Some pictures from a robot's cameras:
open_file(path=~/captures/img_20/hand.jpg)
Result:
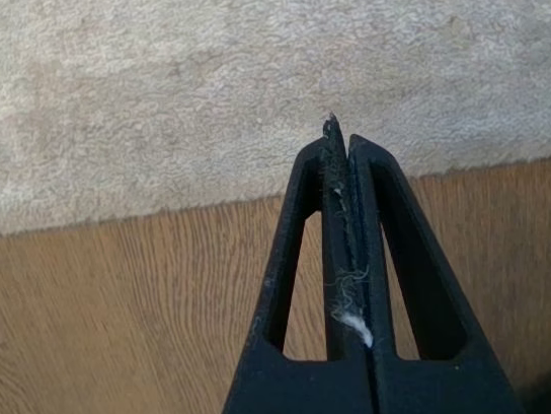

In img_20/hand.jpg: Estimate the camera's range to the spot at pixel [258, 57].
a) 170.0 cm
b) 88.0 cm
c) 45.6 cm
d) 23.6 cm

c

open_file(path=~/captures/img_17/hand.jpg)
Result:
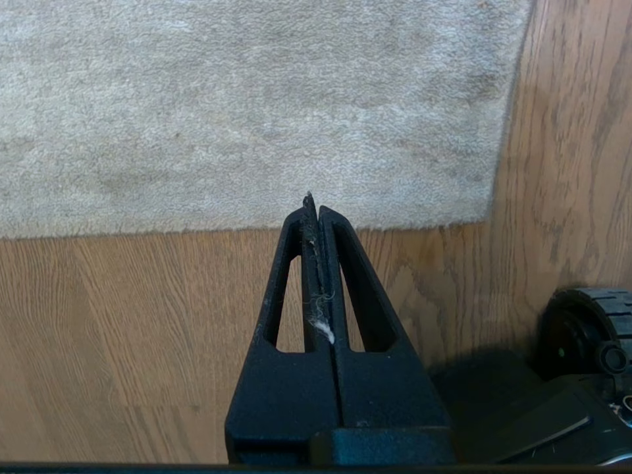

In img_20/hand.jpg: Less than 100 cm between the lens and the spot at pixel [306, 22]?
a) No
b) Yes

b

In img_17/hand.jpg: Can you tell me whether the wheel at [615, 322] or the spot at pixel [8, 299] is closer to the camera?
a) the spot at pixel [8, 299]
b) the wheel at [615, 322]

b

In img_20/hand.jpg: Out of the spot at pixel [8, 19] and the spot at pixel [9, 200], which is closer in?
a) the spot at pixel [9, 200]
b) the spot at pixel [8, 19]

b

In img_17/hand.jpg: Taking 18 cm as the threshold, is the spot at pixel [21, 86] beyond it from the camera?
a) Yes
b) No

a

